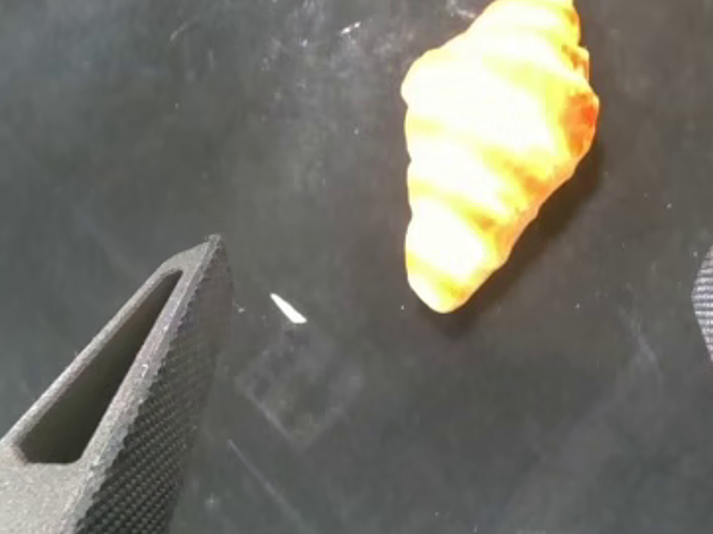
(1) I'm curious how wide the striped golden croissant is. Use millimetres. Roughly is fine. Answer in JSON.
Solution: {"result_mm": 75}
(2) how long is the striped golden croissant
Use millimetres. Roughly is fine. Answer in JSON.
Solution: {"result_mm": 115}
